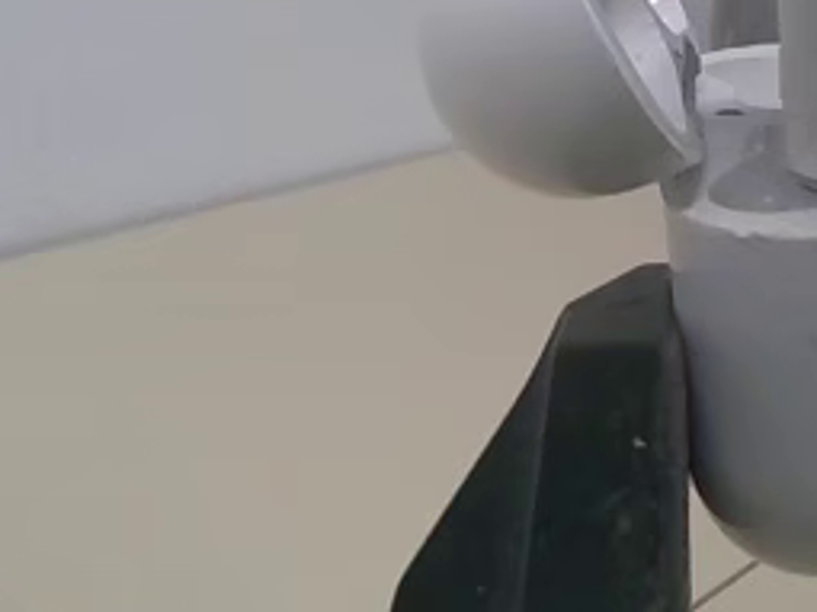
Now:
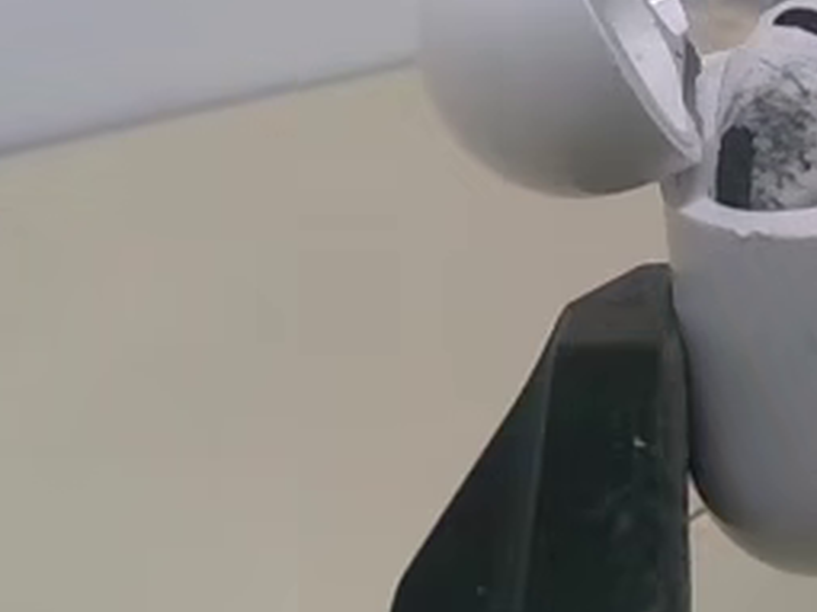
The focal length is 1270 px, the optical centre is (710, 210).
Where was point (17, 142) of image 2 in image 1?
out of view
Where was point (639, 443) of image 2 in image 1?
on the gripper
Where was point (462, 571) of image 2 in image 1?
on the gripper
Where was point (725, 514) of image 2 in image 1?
on the gripper
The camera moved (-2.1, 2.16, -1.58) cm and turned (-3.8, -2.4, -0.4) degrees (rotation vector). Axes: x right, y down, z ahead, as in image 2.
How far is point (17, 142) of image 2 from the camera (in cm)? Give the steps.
In image 1: out of view, so can't triangulate
Depth by eye: about 56.9 cm
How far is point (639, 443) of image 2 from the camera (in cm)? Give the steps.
In image 1: it moves with the camera, so can't triangulate
Depth by eye: about 6.9 cm
